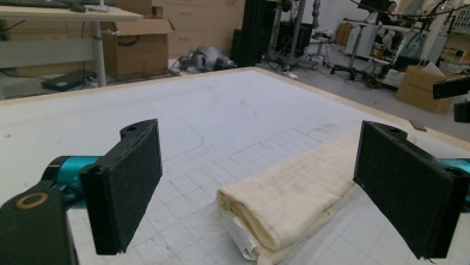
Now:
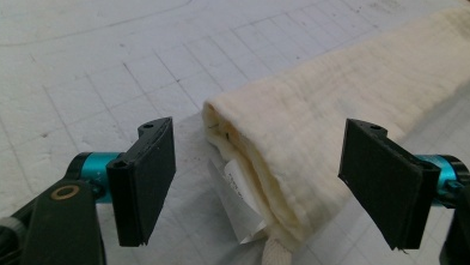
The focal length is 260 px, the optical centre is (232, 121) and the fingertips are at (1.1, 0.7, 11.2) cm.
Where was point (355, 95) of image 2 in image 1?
[305, 180]
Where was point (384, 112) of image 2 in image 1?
[324, 187]
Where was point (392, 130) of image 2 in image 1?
[329, 195]
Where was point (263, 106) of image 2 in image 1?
[248, 189]
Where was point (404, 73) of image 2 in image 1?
[335, 164]
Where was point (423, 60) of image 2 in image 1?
[348, 155]
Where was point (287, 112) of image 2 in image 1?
[263, 192]
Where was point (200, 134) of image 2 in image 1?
[216, 212]
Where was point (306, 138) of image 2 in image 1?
[275, 204]
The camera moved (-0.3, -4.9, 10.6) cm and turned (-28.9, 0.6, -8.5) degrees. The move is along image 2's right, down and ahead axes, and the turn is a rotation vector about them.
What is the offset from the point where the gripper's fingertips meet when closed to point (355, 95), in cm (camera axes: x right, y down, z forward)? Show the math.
Match in image 1: (305, 180)
Lens distortion: small
Corrected for the turn = (305, 180) rotated by (28.9, -0.6, 8.5) degrees = (303, 57)
Parallax in x = 303 − 355 = -52 px
Pixels from centre = 303 − 232 = 71 px
Depth = (focal length × move right − pixels from centre × move ahead) ÷ parallax = (260 × (-0.3) − 71 × 10.6) ÷ (-52) = (-78 − 752.6) ÷ (-52) = -830.6 ÷ (-52) = 16.0 cm
Right of the camera = (x − centre x) × depth ÷ focal length = (355 − 232) × 16.0 ÷ 260 = 7.6 cm
Down from the camera = (y − centre y) × depth ÷ focal length = (95 − 121) × 16.0 ÷ 260 = -1.6 cm
Offset = (right, down, depth) − fingertips = (7.6, -1.6, 16.0) − (1.1, 0.7, 11.2) = (6.5, -2.3, 4.8) cm
Between the fingers? no
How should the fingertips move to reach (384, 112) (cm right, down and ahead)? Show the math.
Match in image 1: (324, 187)
Lens distortion: small
Corrected for the turn = (324, 187) rotated by (28.9, -0.6, 8.5) degrees = (319, 66)
Parallax in x = 319 − 384 = -65 px
Pixels from centre = 319 − 232 = 87 px
Depth = (focal length × move right − pixels from centre × move ahead) ÷ parallax = (260 × (-0.3) − 87 × 10.6) ÷ (-65) = (-78 − 922.2) ÷ (-65) = -1000.2 ÷ (-65) = 15.4 cm
Right of the camera = (x − centre x) × depth ÷ focal length = (384 − 232) × 15.4 ÷ 260 = 9.0 cm
Down from the camera = (y − centre y) × depth ÷ focal length = (112 − 121) × 15.4 ÷ 260 = -0.5 cm
Offset = (right, down, depth) − fingertips = (9.0, -0.5, 15.4) − (1.1, 0.7, 11.2) = (7.9, -1.2, 4.2) cm
Between the fingers? no
